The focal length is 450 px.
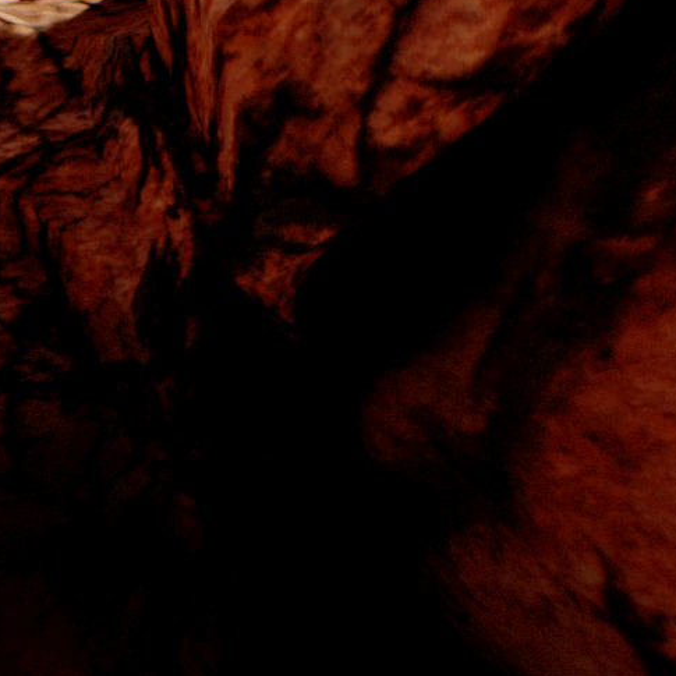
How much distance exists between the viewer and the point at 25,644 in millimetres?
3509

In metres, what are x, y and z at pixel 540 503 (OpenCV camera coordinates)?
(2.07, 1.68, 4.41)

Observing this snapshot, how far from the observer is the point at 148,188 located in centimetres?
556

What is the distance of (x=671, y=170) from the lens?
3326 millimetres

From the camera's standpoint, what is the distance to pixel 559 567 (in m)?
4.35

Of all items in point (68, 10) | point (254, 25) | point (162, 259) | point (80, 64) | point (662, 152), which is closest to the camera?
point (662, 152)

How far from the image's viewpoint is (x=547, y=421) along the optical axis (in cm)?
425

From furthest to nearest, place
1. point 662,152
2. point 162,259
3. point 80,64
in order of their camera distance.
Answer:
point 80,64, point 162,259, point 662,152

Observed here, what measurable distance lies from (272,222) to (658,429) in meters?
3.98

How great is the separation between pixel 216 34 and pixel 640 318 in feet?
14.6

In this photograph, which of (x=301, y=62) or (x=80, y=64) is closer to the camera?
(x=301, y=62)

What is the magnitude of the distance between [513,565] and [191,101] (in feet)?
20.5

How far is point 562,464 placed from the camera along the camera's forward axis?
165 inches

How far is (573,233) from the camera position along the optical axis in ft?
12.8

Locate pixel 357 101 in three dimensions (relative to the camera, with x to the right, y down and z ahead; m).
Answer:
(0.19, -2.09, 3.88)

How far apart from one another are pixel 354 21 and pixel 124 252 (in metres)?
3.83

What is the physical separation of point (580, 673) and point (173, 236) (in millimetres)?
6361

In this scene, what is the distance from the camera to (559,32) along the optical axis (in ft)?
9.91

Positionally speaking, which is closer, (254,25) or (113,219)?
(254,25)

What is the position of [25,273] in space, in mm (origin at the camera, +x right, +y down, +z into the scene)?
(-4090, -859, 6253)

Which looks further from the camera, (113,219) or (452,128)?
(113,219)

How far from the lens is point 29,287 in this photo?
622cm

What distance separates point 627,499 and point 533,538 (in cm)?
113
